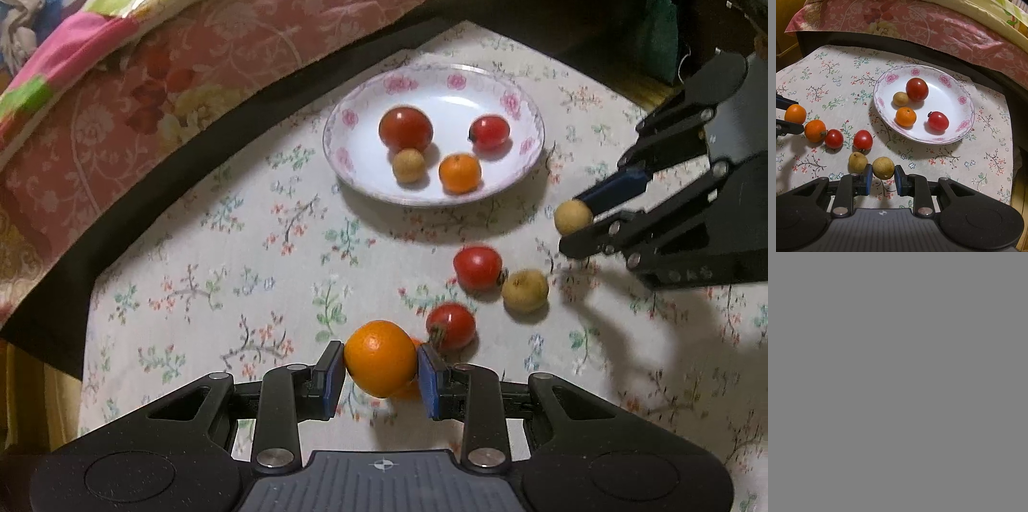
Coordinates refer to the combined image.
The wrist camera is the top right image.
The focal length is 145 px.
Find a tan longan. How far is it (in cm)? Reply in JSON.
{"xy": [882, 167], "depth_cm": 13.3}
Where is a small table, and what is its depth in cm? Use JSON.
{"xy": [834, 81], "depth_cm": 29.0}
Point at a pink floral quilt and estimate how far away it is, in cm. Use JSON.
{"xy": [920, 22], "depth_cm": 24.9}
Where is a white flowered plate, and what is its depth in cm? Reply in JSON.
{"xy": [963, 100], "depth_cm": 24.1}
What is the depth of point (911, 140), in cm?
22.2
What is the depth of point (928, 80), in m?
0.277
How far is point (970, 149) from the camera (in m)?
0.218
